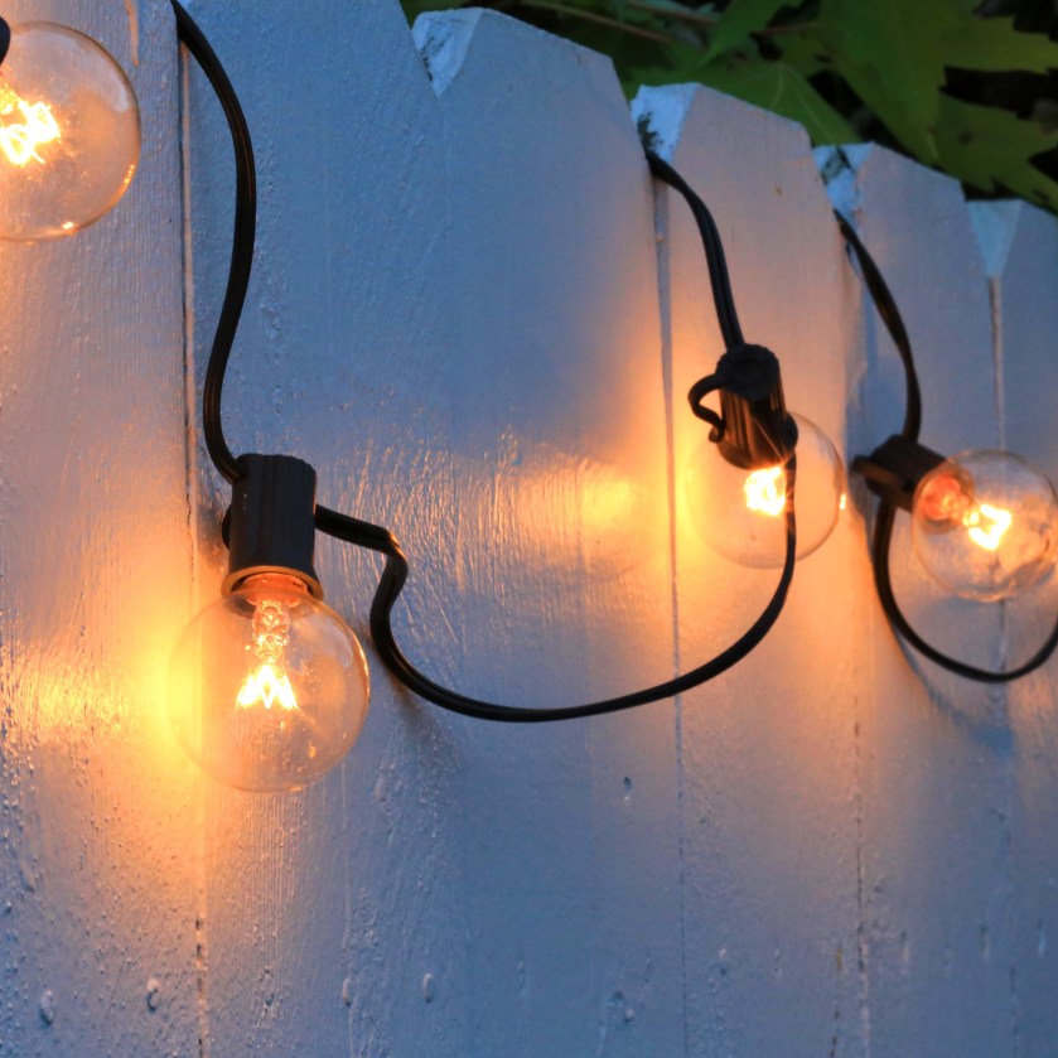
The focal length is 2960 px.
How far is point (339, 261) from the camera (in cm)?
70.5
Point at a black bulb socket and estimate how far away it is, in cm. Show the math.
Location: (274, 520)
Endpoints: (271, 570), (275, 457)
Size in pixels = √((275 - 271)² + (570 - 457)²) = 113 px
Actual size ≈ 2.4 cm
Depth = focal length · actual size / size in pixels = 2960 · 2.4 / 113 = 62.9 cm
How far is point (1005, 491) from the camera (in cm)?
92.3
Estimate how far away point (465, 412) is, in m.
0.744
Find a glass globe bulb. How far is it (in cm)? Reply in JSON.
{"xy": [37, 139], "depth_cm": 57.6}
